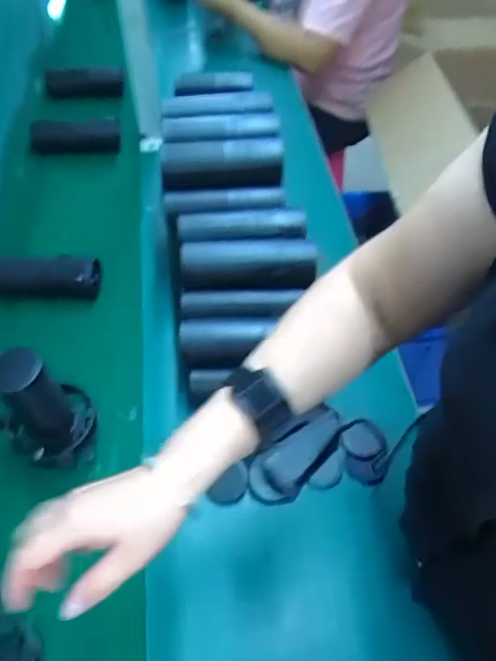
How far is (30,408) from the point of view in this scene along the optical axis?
528 mm

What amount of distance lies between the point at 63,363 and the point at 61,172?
1.547 feet

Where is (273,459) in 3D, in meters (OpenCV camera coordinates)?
(0.018, 0.091, 0.368)

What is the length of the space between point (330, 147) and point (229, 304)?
109.8cm

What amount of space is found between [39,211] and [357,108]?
0.988 m

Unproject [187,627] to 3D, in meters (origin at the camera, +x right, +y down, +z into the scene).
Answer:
(-0.069, 0.342, 0.603)

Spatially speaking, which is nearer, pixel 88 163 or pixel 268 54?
pixel 88 163

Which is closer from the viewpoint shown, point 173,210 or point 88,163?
point 173,210

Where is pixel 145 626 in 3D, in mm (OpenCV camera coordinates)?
(-118, 340, 601)

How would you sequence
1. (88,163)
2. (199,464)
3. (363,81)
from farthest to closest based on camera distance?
(363,81)
(88,163)
(199,464)

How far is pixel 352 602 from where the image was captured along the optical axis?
0.614 m

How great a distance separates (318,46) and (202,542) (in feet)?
4.275

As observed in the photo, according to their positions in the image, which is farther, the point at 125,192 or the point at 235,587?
the point at 125,192

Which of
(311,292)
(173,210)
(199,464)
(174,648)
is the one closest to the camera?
(199,464)

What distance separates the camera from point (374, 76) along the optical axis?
158.7cm

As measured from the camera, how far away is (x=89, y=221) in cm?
119.5

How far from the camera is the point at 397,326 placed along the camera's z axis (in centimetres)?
40.8

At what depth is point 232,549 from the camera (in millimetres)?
631

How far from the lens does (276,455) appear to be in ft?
1.216

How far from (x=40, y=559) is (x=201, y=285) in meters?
0.376

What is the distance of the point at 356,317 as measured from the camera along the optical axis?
405 mm

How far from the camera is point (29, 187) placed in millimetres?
1089

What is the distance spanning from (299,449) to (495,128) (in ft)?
0.781
